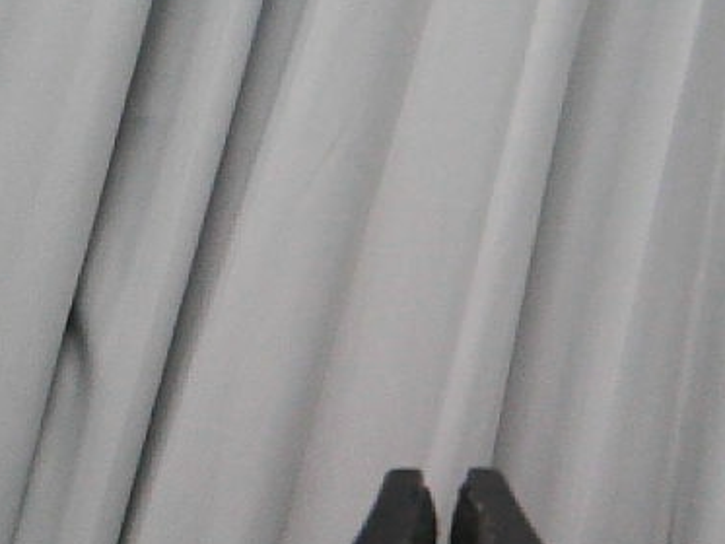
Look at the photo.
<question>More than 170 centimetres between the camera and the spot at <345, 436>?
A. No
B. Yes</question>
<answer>A</answer>
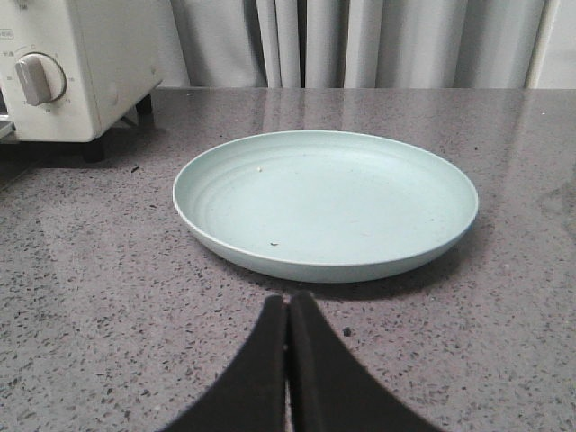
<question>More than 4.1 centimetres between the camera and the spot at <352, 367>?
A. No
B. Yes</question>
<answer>B</answer>
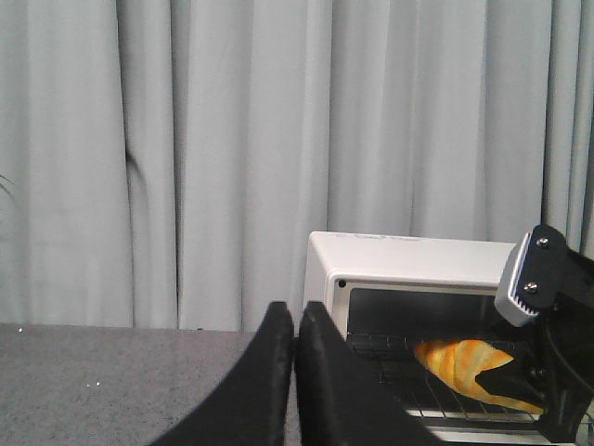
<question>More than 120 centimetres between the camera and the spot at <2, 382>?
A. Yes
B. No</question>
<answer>B</answer>
